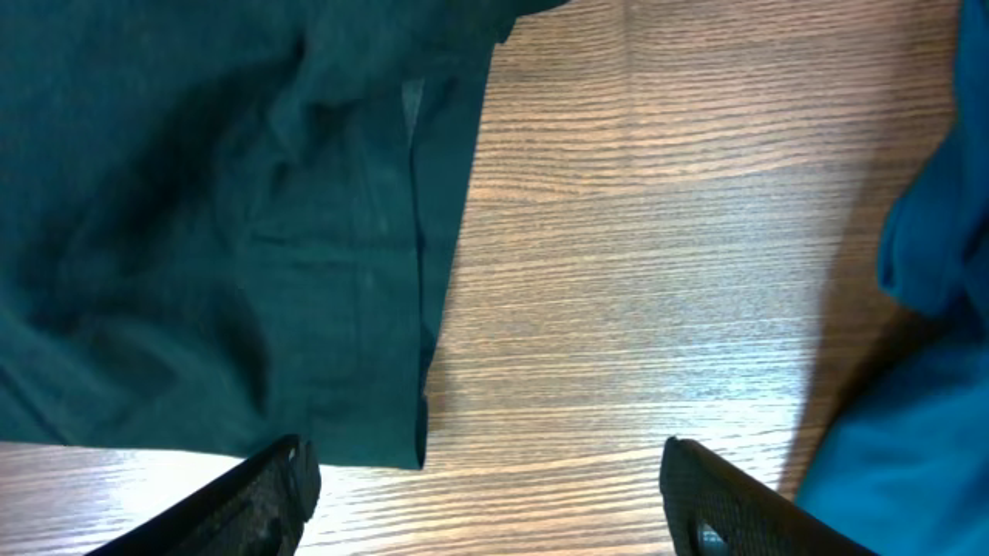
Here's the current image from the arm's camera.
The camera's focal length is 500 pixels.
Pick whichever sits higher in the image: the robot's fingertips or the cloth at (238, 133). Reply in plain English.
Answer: In the image, the cloth at (238, 133) appears higher than the robot's fingertips.
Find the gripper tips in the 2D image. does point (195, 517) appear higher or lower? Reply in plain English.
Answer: Point (195, 517) is lower in the 2D image.
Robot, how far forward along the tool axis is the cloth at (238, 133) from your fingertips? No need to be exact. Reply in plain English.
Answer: I'd say 5 inches.
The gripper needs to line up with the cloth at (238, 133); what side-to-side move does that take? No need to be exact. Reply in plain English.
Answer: 4 inches to the left to line up with the cloth at (238, 133).
